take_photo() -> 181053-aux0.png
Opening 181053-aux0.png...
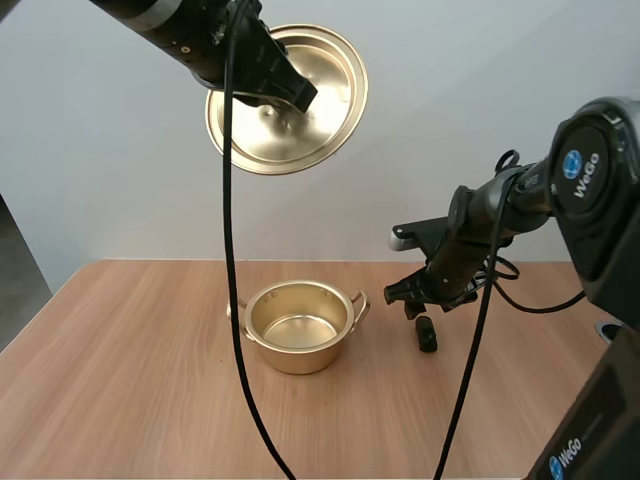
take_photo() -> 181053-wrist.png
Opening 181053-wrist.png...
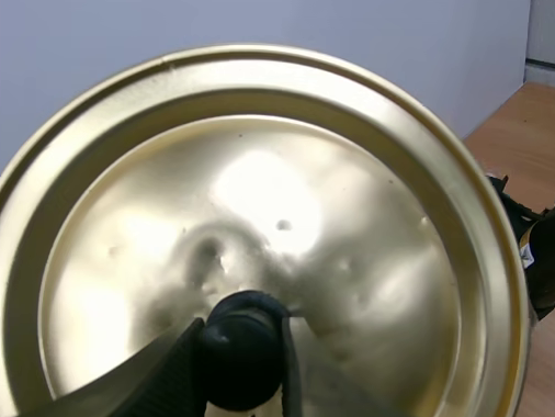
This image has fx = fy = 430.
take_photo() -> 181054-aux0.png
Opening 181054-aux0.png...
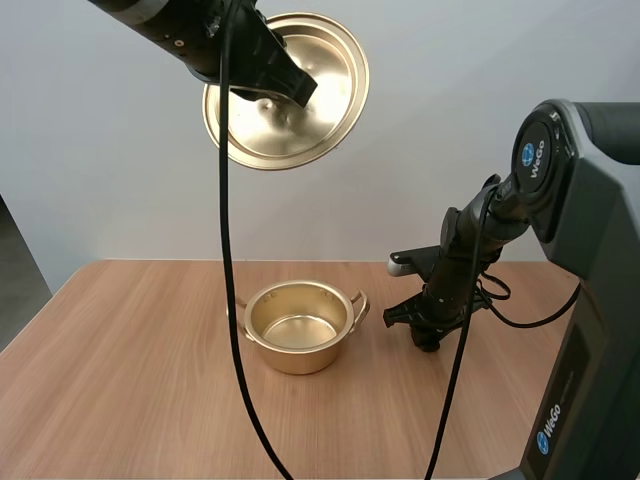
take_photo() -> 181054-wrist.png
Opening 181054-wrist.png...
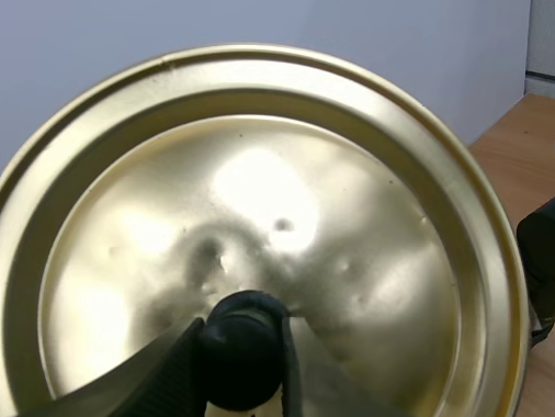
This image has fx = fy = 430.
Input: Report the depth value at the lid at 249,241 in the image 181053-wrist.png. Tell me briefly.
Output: The depth is 5.7 in.
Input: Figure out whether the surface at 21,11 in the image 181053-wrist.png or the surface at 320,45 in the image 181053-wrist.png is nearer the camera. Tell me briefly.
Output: The surface at 21,11 in the image 181053-wrist.png, by the look of it.
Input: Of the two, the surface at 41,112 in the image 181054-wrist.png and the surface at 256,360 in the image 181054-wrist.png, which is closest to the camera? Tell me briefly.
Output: The surface at 256,360 in the image 181054-wrist.png is in front.
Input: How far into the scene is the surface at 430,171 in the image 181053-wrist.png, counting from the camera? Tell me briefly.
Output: That's 5.4 in.
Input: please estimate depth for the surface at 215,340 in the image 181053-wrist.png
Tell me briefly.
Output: Approximately 4.3 in.
